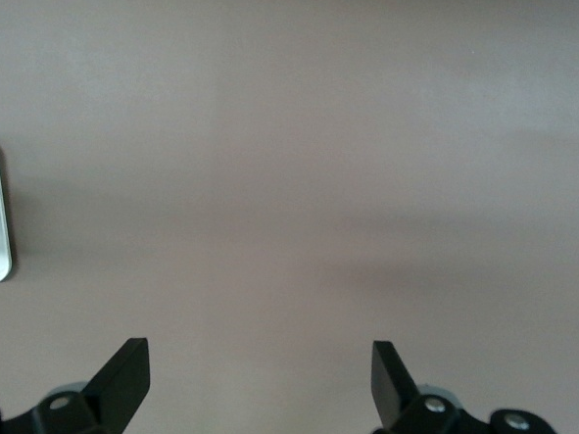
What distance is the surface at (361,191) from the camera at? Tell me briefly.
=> About 0.558 m from the camera.
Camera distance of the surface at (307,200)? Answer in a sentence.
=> It's about 0.557 m away.
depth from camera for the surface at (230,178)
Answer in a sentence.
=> I'd estimate 0.546 m.
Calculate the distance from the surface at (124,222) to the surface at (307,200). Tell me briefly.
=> Somewhere around 0.269 m.
